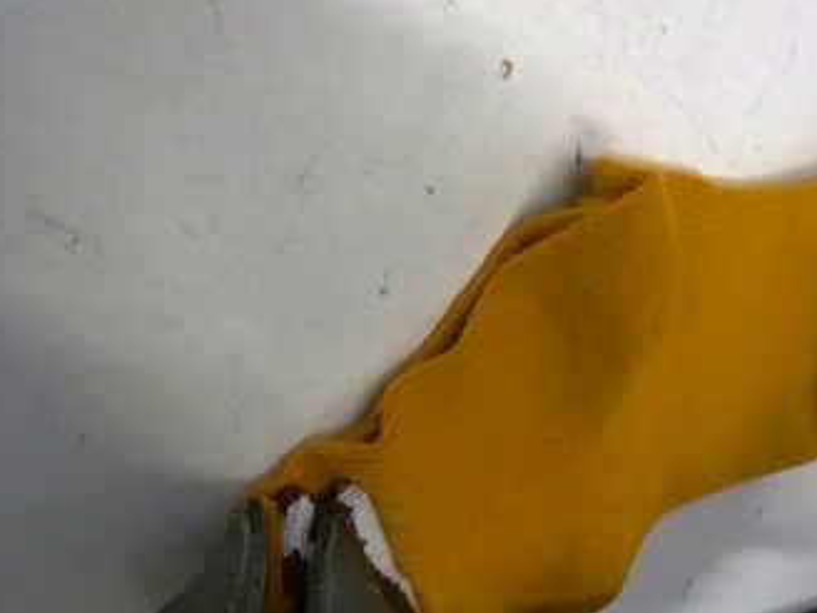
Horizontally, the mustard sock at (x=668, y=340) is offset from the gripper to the right.
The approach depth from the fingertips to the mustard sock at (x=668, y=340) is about 6 centimeters.
